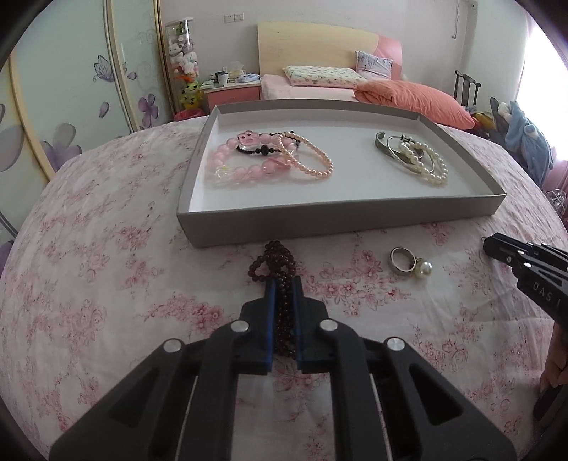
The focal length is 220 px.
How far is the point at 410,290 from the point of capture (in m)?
0.125

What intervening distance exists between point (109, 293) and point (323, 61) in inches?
87.90

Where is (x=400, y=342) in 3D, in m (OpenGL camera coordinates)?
(0.042, -0.039, -0.062)

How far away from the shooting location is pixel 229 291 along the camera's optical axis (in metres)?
0.127

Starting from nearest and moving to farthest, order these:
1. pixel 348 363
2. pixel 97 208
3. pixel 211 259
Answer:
1. pixel 348 363
2. pixel 211 259
3. pixel 97 208

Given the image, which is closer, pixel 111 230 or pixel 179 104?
pixel 111 230

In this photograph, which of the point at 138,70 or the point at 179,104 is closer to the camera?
the point at 138,70

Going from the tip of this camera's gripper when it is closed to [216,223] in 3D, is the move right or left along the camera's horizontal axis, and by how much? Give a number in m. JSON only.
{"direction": "left", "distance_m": 0.040}

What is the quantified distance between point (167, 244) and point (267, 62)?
205.7 cm

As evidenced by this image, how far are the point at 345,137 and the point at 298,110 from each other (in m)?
0.077

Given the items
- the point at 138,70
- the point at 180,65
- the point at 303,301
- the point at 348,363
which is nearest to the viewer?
the point at 348,363

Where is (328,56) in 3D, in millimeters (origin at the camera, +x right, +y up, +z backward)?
(428, 1636, -1515)

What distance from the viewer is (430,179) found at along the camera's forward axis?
194mm

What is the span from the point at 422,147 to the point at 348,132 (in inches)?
4.03

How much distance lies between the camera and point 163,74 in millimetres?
1372

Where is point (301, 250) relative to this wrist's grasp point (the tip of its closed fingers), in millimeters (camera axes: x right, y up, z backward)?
(13, 22, -16)

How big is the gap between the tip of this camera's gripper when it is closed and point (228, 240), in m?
0.048

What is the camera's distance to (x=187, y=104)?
159.0cm

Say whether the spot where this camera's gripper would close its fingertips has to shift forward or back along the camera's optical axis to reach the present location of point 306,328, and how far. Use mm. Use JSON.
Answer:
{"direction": "back", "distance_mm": 55}

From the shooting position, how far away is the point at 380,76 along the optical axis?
5.027ft

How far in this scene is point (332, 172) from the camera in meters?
0.200

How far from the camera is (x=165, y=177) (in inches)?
7.95

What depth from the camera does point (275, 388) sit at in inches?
3.59

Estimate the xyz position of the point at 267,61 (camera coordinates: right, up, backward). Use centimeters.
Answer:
(-13.7, 152.3, -151.5)

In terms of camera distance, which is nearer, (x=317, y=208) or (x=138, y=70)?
(x=317, y=208)

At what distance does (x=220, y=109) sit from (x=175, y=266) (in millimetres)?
220

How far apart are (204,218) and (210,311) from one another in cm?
5.5
